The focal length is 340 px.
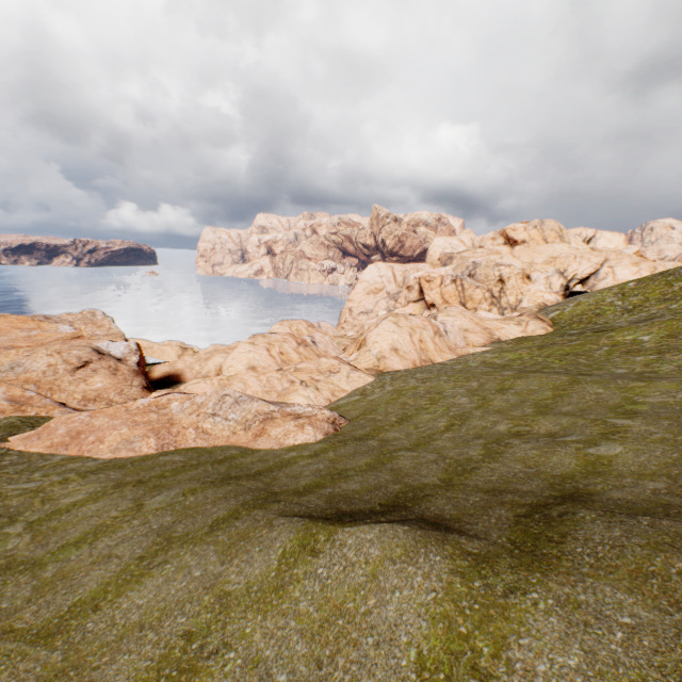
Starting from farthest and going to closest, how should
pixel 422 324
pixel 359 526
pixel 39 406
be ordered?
pixel 422 324 → pixel 39 406 → pixel 359 526

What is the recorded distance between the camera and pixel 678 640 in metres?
3.90

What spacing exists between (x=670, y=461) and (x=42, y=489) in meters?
21.7

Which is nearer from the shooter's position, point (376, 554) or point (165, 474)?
point (376, 554)

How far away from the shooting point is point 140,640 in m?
5.84

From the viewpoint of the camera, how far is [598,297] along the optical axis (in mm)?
58000

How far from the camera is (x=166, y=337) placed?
79.7 m

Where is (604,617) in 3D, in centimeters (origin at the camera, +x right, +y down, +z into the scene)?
(333, 349, 430)

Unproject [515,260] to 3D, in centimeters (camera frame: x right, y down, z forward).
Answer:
(3765, -1739, 7369)

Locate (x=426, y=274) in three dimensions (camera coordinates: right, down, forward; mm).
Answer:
(20062, -15576, 79750)

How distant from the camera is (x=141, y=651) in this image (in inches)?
222

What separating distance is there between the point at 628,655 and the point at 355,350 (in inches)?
1406

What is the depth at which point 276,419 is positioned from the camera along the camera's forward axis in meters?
19.2

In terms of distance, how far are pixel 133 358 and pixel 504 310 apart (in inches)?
2627

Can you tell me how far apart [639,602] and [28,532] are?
588 inches

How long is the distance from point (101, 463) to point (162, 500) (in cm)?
750

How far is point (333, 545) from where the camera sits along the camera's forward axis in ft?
20.3

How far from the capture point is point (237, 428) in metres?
19.1

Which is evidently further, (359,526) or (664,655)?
(359,526)

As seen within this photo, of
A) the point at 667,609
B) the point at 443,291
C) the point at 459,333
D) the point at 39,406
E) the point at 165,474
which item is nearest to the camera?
the point at 667,609

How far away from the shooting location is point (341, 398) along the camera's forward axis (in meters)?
27.1

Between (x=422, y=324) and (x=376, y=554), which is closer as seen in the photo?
(x=376, y=554)

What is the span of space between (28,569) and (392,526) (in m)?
9.42
